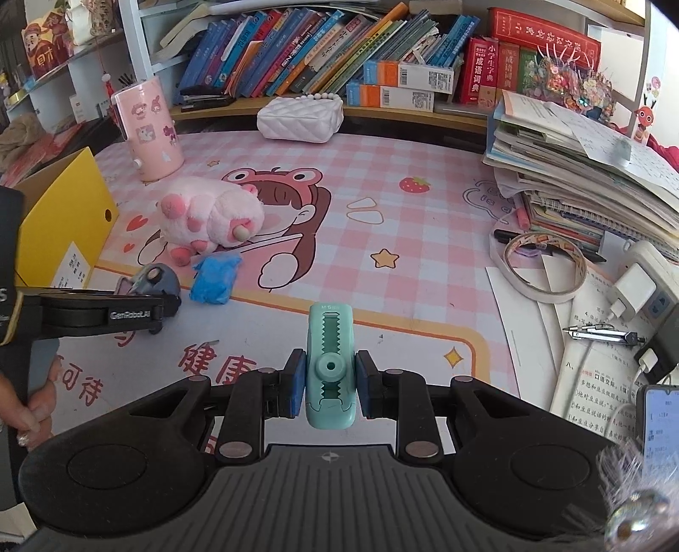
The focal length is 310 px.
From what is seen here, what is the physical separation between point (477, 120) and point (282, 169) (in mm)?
323

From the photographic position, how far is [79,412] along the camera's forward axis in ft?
0.622

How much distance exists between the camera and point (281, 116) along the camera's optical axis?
1.395 ft

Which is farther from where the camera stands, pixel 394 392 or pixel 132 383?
pixel 132 383

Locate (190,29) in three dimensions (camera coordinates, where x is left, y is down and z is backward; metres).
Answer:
(0.270, -0.498, -0.432)

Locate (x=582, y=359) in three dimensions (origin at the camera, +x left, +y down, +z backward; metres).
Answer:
(-0.199, 0.060, -0.183)

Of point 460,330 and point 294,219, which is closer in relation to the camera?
point 460,330

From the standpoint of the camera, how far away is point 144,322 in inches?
7.06

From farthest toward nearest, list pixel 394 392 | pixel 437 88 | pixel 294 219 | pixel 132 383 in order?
1. pixel 437 88
2. pixel 294 219
3. pixel 132 383
4. pixel 394 392

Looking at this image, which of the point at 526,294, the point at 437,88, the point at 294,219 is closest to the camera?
the point at 526,294

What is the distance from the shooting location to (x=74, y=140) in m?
0.586

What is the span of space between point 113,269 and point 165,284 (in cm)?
13.3

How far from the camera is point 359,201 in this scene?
0.346m

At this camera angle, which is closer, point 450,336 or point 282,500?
point 282,500

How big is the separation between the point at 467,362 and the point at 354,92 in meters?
0.447

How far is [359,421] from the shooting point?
189 millimetres

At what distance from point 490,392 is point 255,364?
0.176 m

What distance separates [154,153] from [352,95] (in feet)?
1.078

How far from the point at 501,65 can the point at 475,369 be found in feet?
1.727

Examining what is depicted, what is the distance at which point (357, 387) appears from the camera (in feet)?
0.371

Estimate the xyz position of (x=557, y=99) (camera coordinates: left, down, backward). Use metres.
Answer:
(-0.357, -0.284, -0.332)

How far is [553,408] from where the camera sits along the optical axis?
6.60 inches

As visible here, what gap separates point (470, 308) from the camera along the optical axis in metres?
0.240
